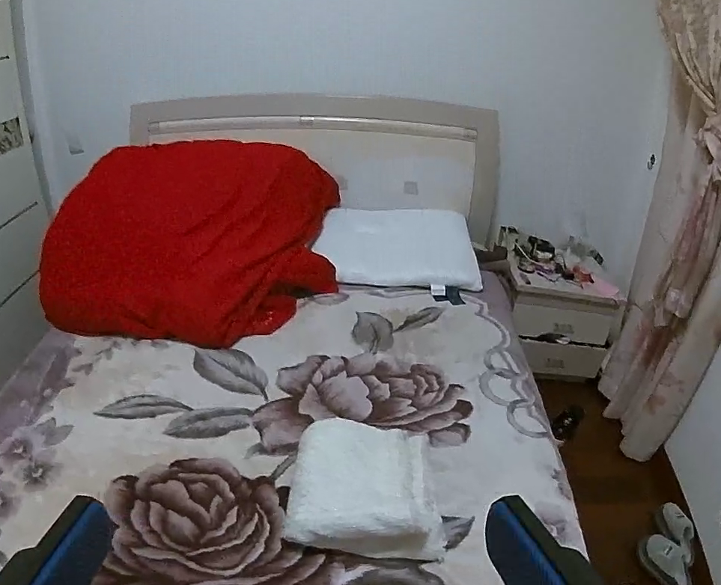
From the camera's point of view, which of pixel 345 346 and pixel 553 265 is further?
pixel 553 265

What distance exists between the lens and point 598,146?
5.826 ft

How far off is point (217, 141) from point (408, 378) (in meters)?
1.064

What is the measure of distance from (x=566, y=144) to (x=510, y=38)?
0.498 meters

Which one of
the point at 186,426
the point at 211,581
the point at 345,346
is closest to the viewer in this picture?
the point at 211,581

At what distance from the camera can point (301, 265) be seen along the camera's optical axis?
4.734ft

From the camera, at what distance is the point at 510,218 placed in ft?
6.350

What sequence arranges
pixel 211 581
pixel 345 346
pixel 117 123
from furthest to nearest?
1. pixel 117 123
2. pixel 345 346
3. pixel 211 581

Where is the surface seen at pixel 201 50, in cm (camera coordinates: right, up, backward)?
(-57.9, 98.4, -157.3)

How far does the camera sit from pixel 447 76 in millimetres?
1669

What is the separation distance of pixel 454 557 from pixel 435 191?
1.429 metres

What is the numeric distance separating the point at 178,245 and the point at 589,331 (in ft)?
5.232

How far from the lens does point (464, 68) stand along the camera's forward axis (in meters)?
1.654

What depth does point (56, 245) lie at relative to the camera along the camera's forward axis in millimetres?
1237

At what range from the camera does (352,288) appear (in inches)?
61.31

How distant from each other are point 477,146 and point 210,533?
1639mm

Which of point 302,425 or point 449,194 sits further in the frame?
point 449,194

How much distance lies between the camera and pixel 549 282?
5.689 feet

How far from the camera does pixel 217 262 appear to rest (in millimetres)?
1278

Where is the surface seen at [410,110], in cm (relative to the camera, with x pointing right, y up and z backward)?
(21.0, 71.4, -170.4)

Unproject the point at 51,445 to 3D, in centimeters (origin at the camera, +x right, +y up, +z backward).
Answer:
(-72.5, -34.1, -86.5)

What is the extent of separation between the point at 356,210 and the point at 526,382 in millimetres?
949

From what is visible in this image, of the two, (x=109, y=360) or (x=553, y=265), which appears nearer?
(x=109, y=360)
